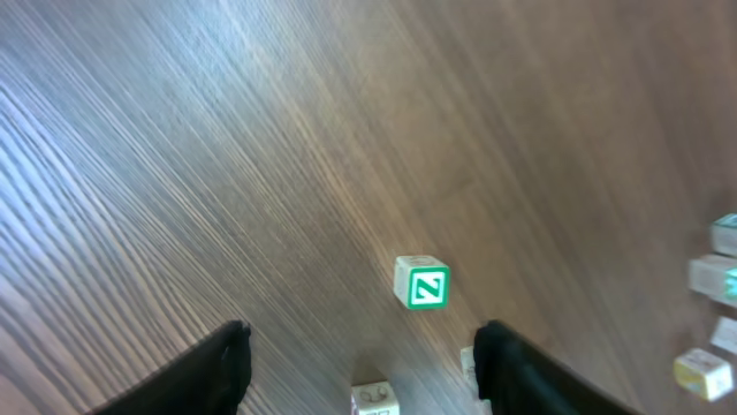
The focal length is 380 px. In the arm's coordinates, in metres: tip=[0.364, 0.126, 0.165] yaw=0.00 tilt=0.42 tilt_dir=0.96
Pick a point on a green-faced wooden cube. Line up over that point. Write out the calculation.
Green-faced wooden cube: at (420, 271)
Spot straight below the gripper: (306, 227)
Error right in the image: about 0.076 m
Error up in the image: about -0.027 m
Image right, in the arm's axes = (cos(yaw), sin(yaw)) = (cos(0.00), sin(0.00)) = (1.000, 0.000)
Image up, in the arm's axes = (-sin(yaw), cos(yaw)) = (0.000, 1.000)
Move = error right * image right + error up * image up = 0.076 * (1.000, 0.000) + (-0.027) * (0.000, 1.000) = (0.076, -0.027) m
Target = tip + move = (0.364, 0.126) + (0.076, -0.027) = (0.440, 0.099) m
Length of the move = sqrt(0.076^2 + (-0.027)^2) = 0.081 m
Lined up before the move (within 0.02 m)? 0.081 >= 0.02, so no
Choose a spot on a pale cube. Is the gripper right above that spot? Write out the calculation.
Pale cube: at (703, 370)
Spot straight below the gripper: (306, 227)
Error right in the image: about 0.371 m
Error up in the image: about -0.145 m
Image right, in the arm's axes = (cos(yaw), sin(yaw)) = (cos(0.00), sin(0.00)) = (1.000, 0.000)
Image up, in the arm's axes = (-sin(yaw), cos(yaw)) = (0.000, 1.000)
Move = error right * image right + error up * image up = 0.371 * (1.000, 0.000) + (-0.145) * (0.000, 1.000) = (0.371, -0.145) m
Target = tip + move = (0.364, 0.126) + (0.371, -0.145) = (0.735, -0.019) m
Length of the move = sqrt(0.371^2 + (-0.145)^2) = 0.398 m
Lined up (within 0.02 m)? 0.398 >= 0.02, so no
